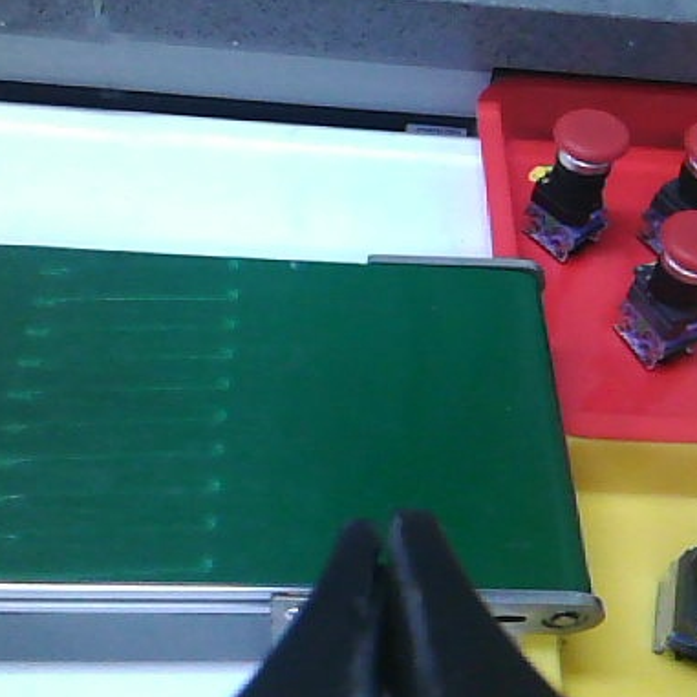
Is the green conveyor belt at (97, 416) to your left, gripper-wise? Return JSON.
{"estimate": true}

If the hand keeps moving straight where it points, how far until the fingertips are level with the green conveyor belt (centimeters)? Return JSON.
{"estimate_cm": 20.5}

